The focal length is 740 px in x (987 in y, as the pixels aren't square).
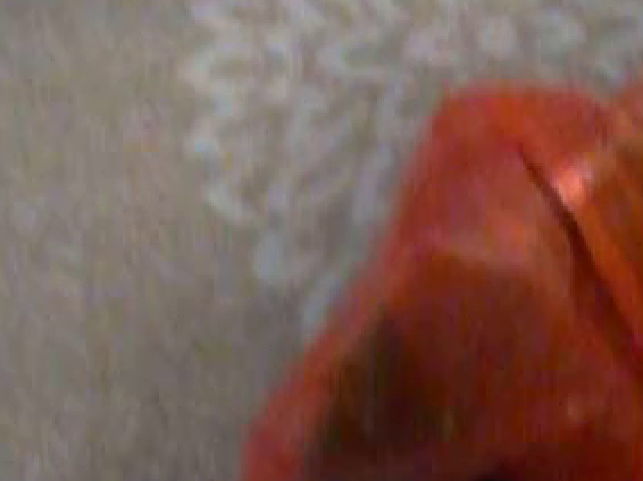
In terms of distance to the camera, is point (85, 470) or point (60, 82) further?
point (60, 82)

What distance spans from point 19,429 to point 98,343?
0.176 ft

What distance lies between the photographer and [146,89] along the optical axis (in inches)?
21.52

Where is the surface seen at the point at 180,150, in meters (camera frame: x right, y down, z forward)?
(-0.090, -0.045, 0.522)

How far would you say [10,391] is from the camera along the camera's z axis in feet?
1.510

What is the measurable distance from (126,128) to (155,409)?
0.531ft

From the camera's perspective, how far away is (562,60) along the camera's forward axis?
20.54 inches

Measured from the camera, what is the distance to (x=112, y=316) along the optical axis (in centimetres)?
47.3

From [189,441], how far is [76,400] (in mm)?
70

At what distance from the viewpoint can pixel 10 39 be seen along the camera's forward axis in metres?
0.580

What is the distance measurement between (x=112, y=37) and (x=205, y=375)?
8.78 inches

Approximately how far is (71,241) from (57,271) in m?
0.017

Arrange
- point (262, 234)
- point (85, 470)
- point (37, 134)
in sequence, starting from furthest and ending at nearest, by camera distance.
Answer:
point (37, 134) > point (262, 234) > point (85, 470)

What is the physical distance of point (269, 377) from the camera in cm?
44.4

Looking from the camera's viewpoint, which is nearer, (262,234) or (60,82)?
(262,234)

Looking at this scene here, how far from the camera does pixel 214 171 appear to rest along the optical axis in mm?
511

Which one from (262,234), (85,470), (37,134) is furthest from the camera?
(37,134)

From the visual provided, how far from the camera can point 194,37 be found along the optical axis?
56.4 cm

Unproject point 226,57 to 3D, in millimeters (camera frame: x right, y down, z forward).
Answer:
(-65, -98, 553)

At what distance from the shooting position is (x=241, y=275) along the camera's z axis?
475mm

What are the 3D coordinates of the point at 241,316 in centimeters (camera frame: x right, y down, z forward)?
(-4.5, 3.4, 46.2)

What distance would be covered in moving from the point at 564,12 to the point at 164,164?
300mm
